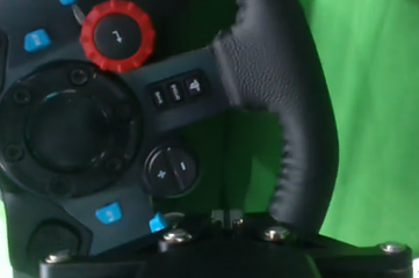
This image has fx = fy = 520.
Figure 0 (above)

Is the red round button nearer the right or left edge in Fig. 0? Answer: Left
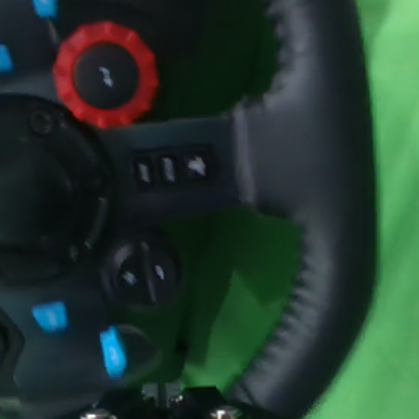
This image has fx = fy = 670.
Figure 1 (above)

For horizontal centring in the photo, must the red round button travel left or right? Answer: Right
